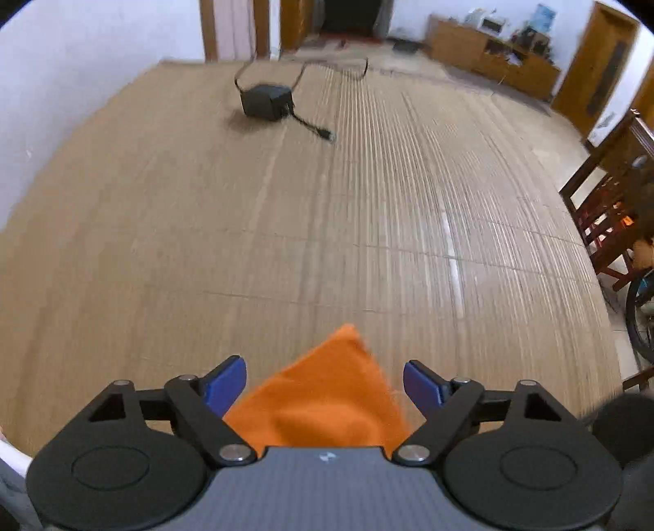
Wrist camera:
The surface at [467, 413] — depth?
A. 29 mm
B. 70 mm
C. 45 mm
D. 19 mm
B.

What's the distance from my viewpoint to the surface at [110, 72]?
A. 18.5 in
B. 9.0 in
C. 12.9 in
C.

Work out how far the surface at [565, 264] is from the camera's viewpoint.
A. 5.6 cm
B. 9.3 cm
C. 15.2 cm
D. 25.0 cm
D.

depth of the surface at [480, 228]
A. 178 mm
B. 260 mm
B.

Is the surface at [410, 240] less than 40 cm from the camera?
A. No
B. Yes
B.

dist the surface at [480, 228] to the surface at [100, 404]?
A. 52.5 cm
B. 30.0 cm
B.

